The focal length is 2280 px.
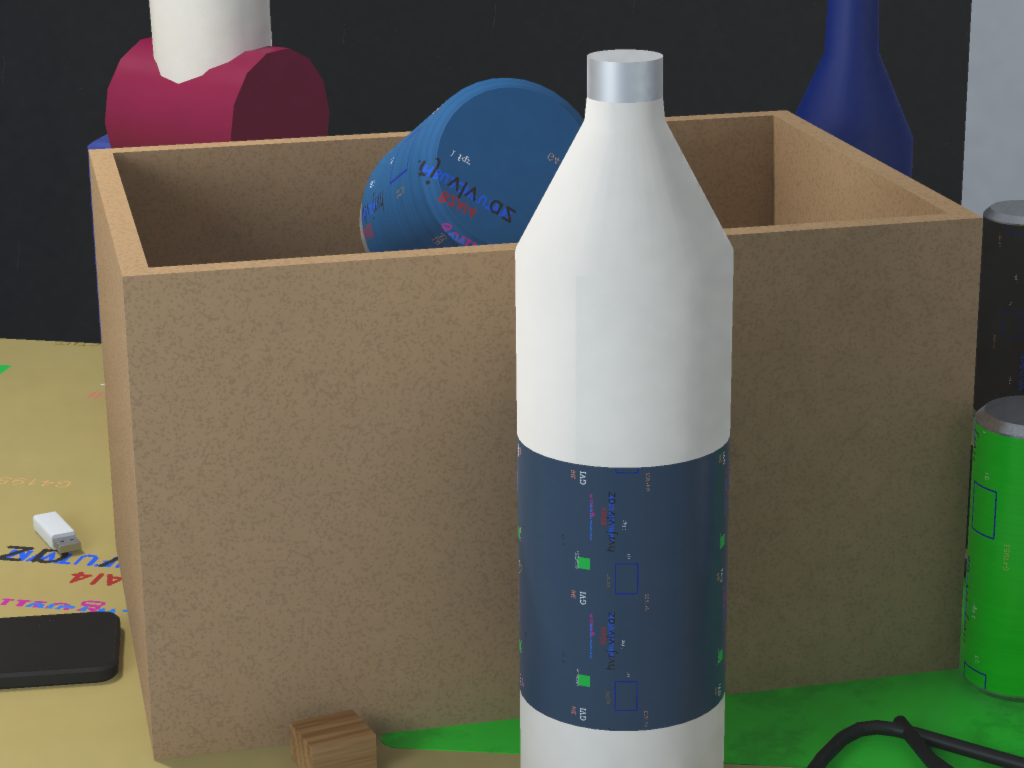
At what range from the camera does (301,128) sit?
1.431 m

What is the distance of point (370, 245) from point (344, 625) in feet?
0.708

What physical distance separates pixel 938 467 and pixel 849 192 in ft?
0.545

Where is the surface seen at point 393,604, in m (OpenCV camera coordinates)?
(-0.052, 0.097, 1.008)

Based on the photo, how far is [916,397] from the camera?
1037mm

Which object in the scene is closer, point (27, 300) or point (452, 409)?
point (452, 409)

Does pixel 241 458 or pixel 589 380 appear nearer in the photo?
pixel 589 380

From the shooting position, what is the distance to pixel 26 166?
11.648 feet

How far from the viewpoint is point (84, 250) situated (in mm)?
3639

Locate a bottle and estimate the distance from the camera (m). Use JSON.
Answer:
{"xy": [623, 444], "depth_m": 0.899}

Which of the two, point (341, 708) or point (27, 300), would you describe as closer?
point (341, 708)

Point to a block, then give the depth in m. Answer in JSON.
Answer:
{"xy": [333, 742], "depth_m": 0.980}

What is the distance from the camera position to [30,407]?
1.479m

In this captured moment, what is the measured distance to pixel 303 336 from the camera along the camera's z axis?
0.962 metres

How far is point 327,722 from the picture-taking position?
999mm

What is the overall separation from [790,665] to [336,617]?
0.217 m

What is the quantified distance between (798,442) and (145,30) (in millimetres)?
2729

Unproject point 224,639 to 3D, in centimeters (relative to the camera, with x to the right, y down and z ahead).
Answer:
(-12.5, 11.1, 99.5)

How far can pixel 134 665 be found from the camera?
1.099 m
